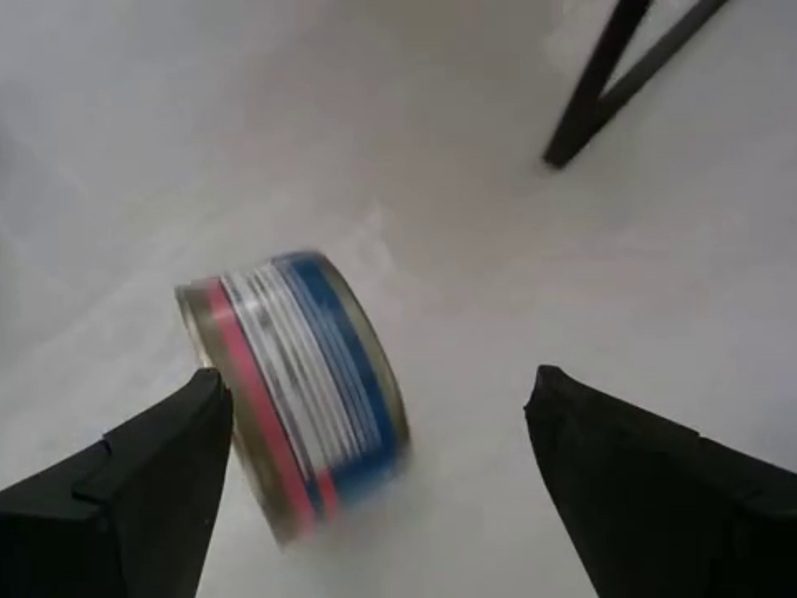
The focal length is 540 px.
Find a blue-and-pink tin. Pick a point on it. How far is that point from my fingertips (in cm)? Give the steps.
Where the fingertips would meet: pixel (378, 398), depth ≈ 11.0 cm
Blue-and-pink tin: pixel (299, 391), depth ≈ 13.3 cm
Ahead = object depth - fingertip depth = 13.3 - 11.0 = 2.3 cm
Right of the fingertips ≈ -1.7 cm
Down from the fingertips ≈ 0.2 cm
Distance = √(ahead² + right² + down²) = √(2.3² + (-1.7)² + 0.2²) = 2.9 cm
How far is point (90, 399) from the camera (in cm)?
22.0
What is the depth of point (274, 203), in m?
0.252
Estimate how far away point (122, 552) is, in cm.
6.1
